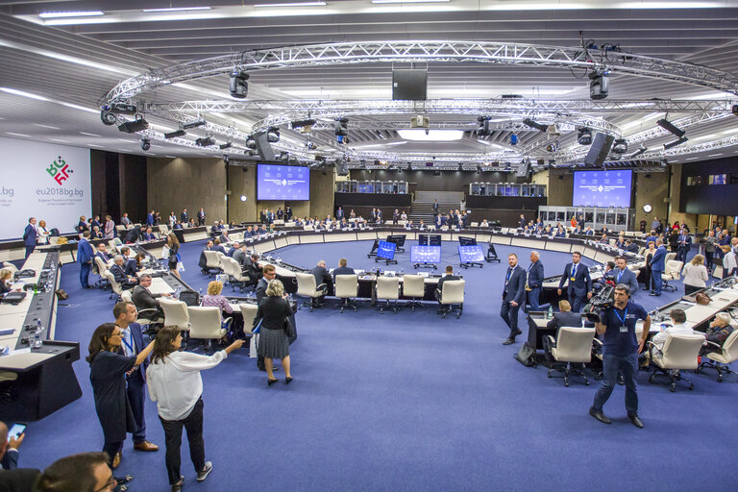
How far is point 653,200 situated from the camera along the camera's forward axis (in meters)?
26.7

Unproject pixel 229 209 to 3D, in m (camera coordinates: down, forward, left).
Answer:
(-2.54, 28.66, 9.60)

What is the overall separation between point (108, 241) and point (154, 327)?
33.9ft

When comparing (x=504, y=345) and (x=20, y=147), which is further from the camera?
(x=20, y=147)

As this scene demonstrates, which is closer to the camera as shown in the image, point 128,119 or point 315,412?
point 315,412

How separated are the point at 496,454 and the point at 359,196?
29.5 meters

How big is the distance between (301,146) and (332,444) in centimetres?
2154

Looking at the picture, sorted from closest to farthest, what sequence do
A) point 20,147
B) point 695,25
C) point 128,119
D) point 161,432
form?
point 161,432
point 695,25
point 128,119
point 20,147

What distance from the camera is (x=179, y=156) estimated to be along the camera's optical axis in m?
25.8

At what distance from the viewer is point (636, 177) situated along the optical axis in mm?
27031

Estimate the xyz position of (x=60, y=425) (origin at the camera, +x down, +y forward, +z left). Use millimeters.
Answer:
(1927, 4488, 3321)

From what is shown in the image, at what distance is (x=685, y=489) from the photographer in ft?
11.8

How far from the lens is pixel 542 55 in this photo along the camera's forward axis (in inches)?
306

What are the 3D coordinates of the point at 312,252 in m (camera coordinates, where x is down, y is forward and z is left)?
(0.27, 18.03, 2.43)

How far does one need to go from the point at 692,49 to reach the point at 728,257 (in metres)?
6.33

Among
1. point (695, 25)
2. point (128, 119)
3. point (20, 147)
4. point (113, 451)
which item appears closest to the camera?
point (113, 451)

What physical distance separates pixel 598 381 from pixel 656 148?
18917mm

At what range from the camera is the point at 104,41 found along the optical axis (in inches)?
286

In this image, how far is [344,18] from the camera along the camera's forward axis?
6480 millimetres

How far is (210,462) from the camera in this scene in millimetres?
3812

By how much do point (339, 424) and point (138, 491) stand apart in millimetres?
1947

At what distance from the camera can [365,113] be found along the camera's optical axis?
12641 millimetres

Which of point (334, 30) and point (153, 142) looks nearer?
point (334, 30)
